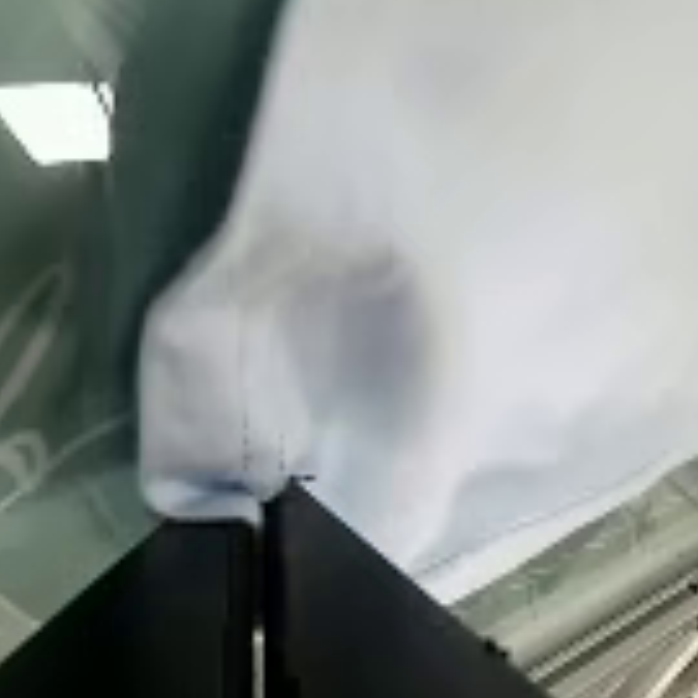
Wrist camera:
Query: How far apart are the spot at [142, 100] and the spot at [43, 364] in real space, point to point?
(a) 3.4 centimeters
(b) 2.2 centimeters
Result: a
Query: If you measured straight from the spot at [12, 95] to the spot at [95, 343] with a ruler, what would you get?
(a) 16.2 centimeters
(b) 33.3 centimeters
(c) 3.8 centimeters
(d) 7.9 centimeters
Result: c
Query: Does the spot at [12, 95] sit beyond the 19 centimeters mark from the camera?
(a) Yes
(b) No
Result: b
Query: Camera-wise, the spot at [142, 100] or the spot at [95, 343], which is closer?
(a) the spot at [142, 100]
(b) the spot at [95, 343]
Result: a
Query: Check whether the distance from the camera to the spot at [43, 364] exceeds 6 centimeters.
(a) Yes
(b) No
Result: a
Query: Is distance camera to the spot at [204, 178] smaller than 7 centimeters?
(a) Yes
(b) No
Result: b
